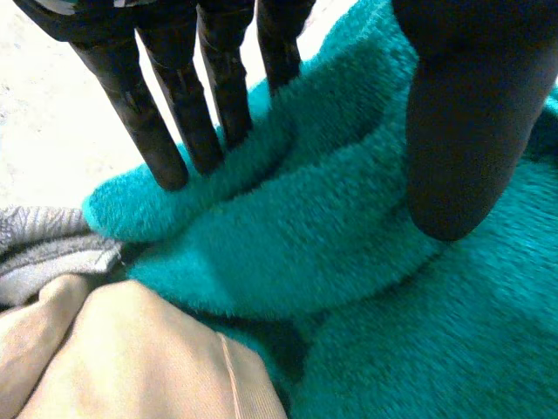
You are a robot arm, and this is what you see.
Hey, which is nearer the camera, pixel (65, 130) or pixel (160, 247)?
pixel (160, 247)
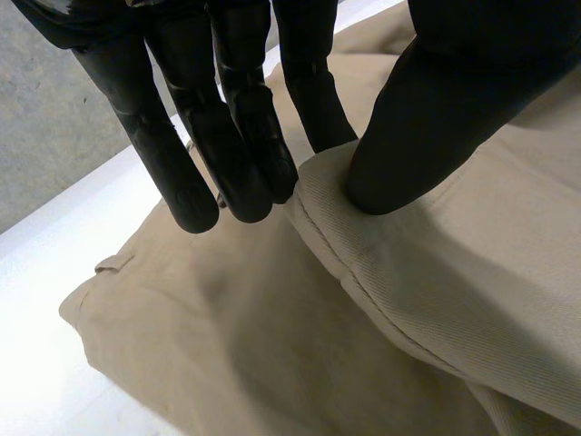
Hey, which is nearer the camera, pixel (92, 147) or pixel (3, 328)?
pixel (3, 328)
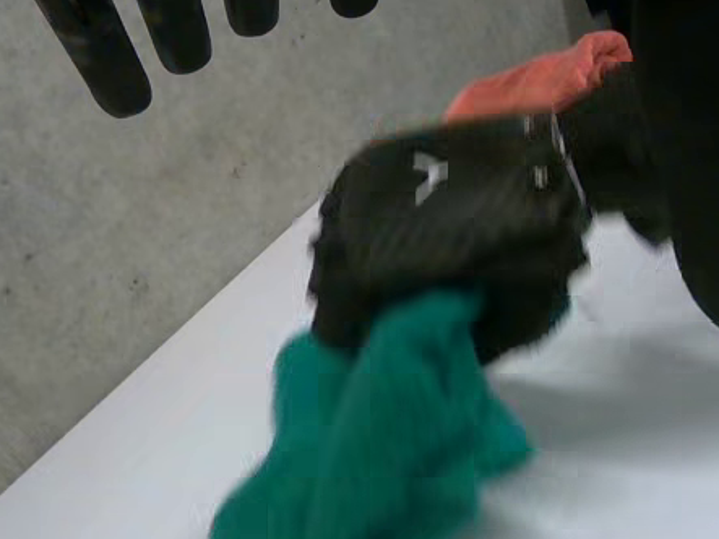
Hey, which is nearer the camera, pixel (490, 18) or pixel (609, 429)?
pixel (609, 429)
